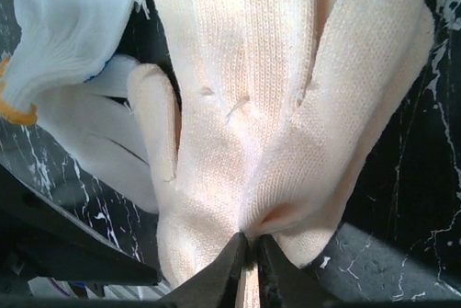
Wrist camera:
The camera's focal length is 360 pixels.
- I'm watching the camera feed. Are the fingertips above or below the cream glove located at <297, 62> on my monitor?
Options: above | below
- below
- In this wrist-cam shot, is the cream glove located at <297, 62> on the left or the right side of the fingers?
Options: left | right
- right
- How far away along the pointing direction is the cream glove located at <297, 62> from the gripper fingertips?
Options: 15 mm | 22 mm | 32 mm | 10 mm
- 32 mm
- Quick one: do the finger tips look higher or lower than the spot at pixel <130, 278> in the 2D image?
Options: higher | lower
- higher
